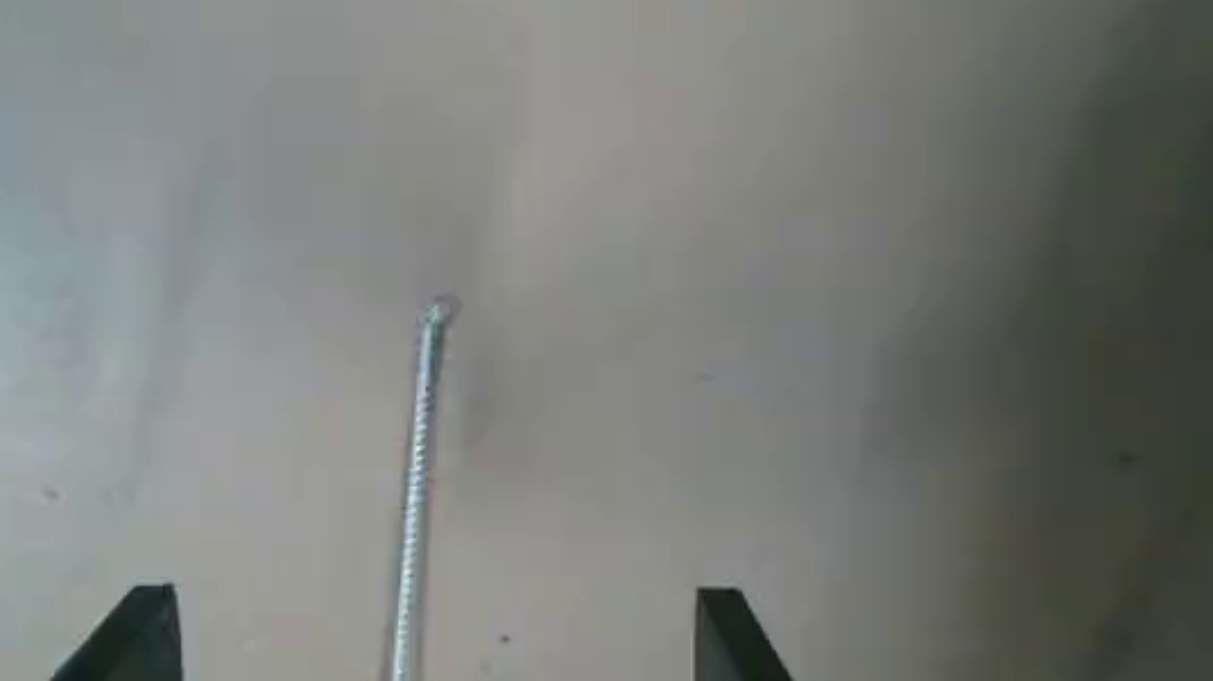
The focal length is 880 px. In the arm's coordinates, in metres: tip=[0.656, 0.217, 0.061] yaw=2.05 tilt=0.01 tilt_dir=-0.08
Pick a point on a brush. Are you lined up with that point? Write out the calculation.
Brush: at (415, 494)
Going straight down, the gripper lands at: (458, 493)
Offset right in the picture ≈ -0.010 m
Offset up in the picture ≈ 0.000 m
Picture right, in the arm's axes = (cos(yaw), sin(yaw)) = (cos(2.05), sin(2.05)) = (-0.461, 0.887)
Picture up, in the arm's axes = (-sin(yaw), cos(yaw)) = (-0.887, -0.461)
Move = offset right * picture right + offset up * picture up = -0.010 * (-0.461, 0.887) + 0.000 * (-0.887, -0.461) = (0.005, -0.009) m
Target = tip + move = (0.656, 0.217) + (0.005, -0.009) = (0.661, 0.208) m
Distance to move = sqrt(0.005^2 + (-0.009)^2) = 0.010 m
Lined up (within 0.02 m)? 0.010 < 0.02, so yes
